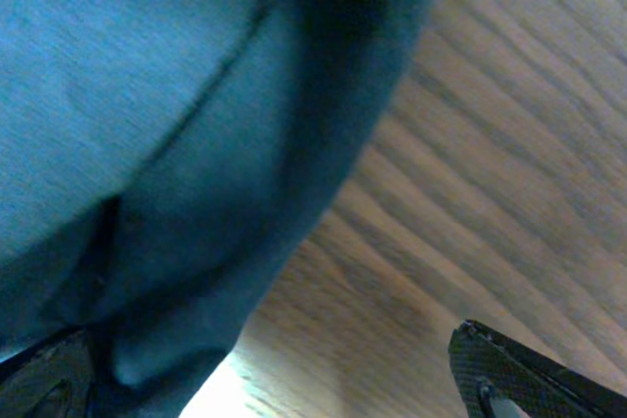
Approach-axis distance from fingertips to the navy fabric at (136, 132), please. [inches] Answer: 0.8
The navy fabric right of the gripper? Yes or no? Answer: no
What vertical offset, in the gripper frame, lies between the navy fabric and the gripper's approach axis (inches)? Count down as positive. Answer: -1.9
